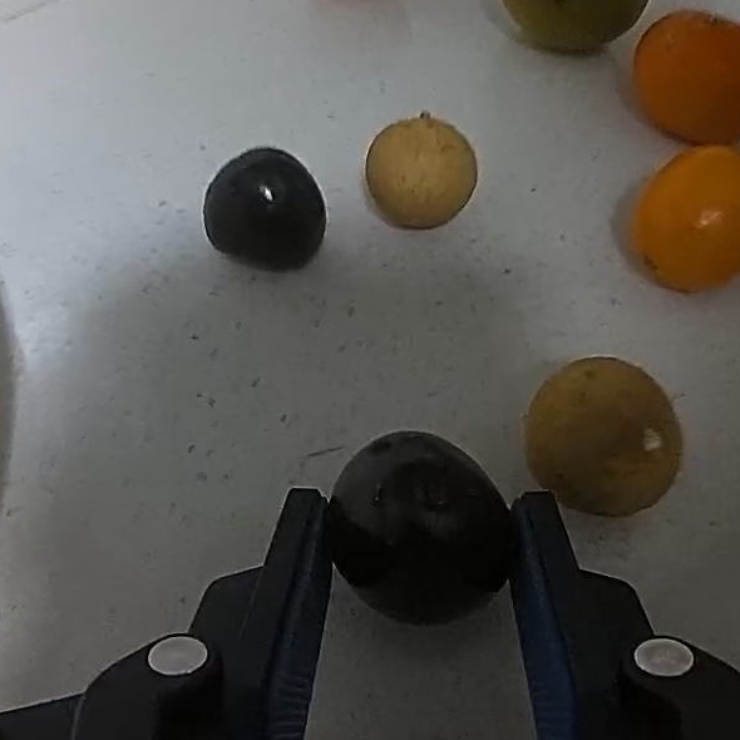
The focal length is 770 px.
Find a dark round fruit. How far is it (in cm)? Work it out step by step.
Position in the image: (417, 527)
Edges: (351, 459), (486, 601)
Apparent span = √((486 - 351)² + (601 - 459)²) = 196 px
True span ≈ 2.9 cm
Depth = focal length · true span / apparent span = 770 · 2.9 / 196 = 11.4 cm
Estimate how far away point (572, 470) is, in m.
0.12
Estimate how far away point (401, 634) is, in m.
0.12
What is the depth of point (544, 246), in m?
0.18
